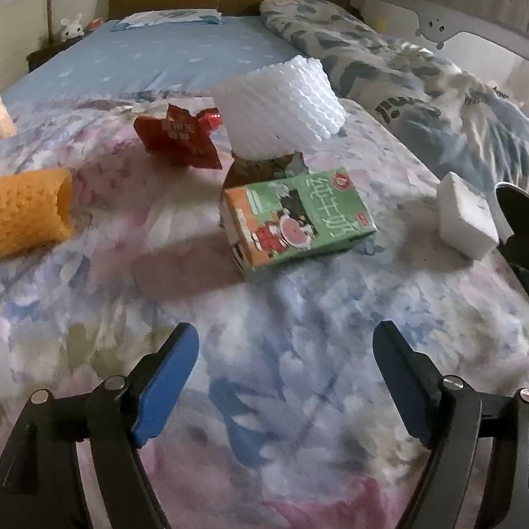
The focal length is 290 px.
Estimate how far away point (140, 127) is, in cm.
19.2
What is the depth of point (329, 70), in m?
0.697
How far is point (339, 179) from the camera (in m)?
0.179
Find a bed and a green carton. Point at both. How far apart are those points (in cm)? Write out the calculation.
Bed: at (297, 341), depth ≈ 14.9 cm
Green carton: at (297, 219), depth ≈ 16.2 cm
Offset in the image plane ≈ 6.6 cm
Depth offset = 16.2 − 14.9 = 1.3 cm
Total distance = √(offset in the image plane² + depth offset²) = √(6.6² + 1.3²) = 6.7 cm
